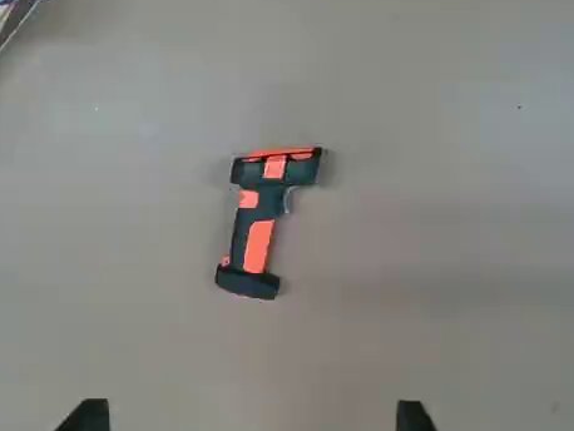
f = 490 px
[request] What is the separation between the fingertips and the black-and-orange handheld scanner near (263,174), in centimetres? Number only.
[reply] 42.2
